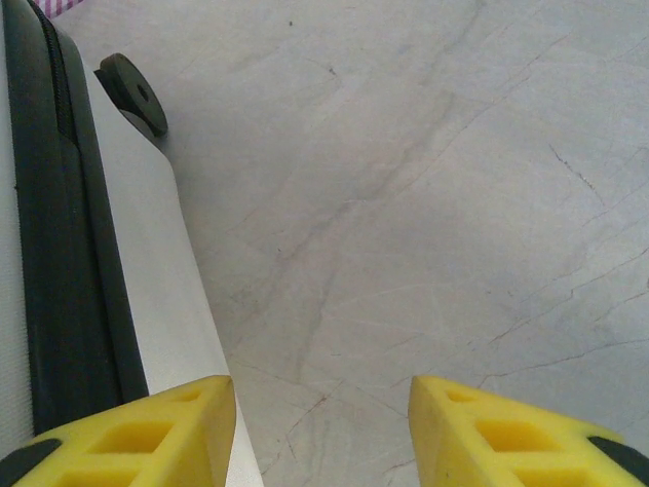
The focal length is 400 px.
**Question:** How far away does the surface at (x=245, y=288) sit from the point where this was shot? In mm, please. Digits only.
**Answer:** 241

**Question:** Where along the depth axis is the surface at (x=423, y=439), counting from the camera? In mm, please. Digits only.
**Answer:** 82

**Question:** Find the real distance, not the image one, between the surface at (x=245, y=288) and the surface at (x=434, y=432). In mm, please. Digits only.
**Answer:** 181

**Question:** Where along the depth axis is the surface at (x=77, y=314), counting from the camera? In mm, please. Digits only.
**Answer:** 120

**Question:** How far from the surface at (x=423, y=439) is the surface at (x=294, y=402)? In mm, please. Digits only.
**Answer:** 142

**Question:** More than 180 millimeters between the camera and the surface at (x=434, y=432)? Answer yes or no.
**Answer:** No

